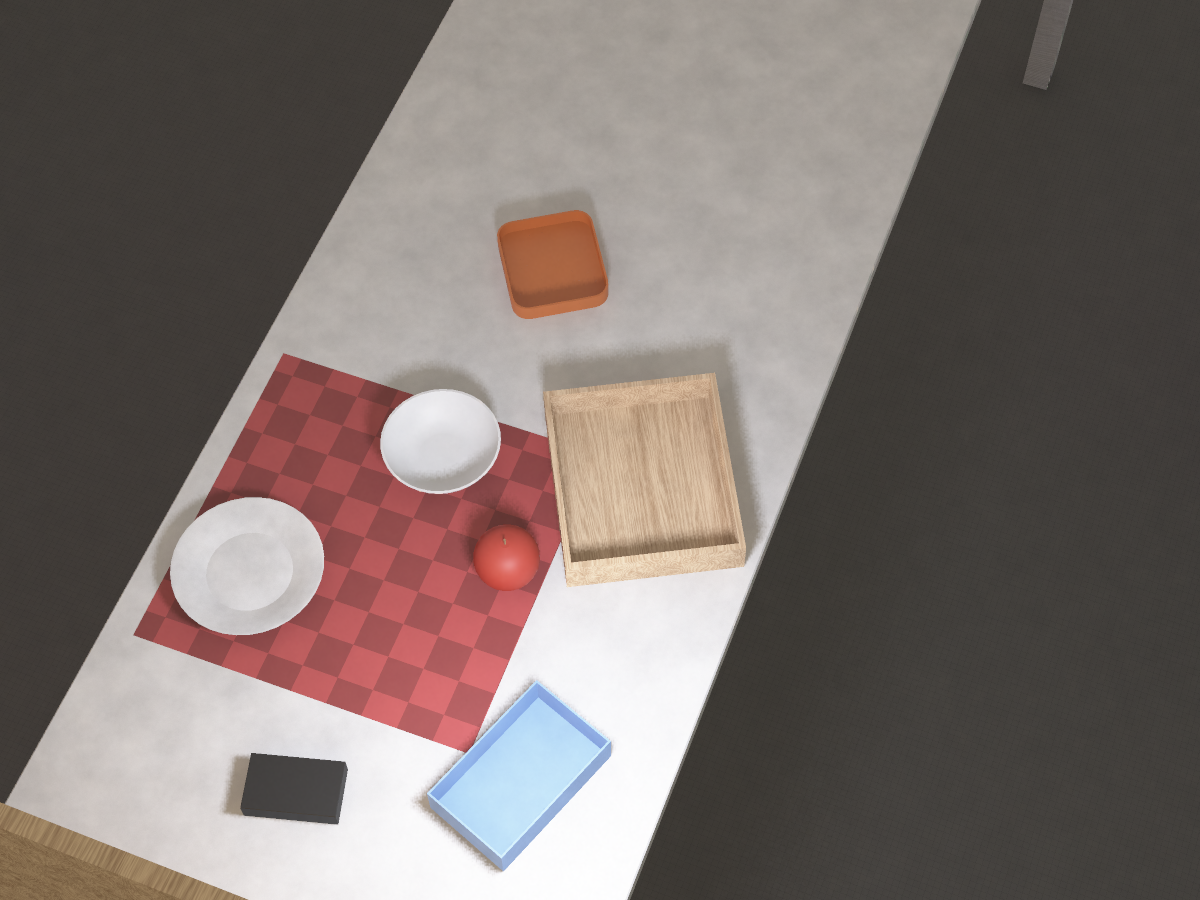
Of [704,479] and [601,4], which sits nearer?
[704,479]

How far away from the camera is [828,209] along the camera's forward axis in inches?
105.16

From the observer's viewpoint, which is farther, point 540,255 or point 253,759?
point 540,255

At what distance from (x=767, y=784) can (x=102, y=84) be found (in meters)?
1.870

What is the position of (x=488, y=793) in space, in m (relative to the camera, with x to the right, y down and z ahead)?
(-0.125, 0.385, 2.273)

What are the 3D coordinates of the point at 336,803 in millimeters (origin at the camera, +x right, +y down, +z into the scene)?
(-292, 392, 2245)

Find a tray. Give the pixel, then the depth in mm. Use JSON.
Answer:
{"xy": [519, 775], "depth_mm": 2283}

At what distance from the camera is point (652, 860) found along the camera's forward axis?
10.217ft

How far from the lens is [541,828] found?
7.372 feet

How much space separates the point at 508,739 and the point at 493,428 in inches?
15.56

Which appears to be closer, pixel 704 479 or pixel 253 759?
pixel 253 759

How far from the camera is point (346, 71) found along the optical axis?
12.789 feet

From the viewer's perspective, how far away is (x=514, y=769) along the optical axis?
2286 mm

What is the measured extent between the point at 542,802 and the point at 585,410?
0.511 m

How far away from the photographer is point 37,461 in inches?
136.93

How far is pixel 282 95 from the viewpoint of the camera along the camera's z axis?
3.871m

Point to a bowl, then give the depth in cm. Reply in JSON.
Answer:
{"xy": [440, 441], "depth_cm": 249.8}

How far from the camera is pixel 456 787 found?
227.7 centimetres

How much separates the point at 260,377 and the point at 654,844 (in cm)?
104.0
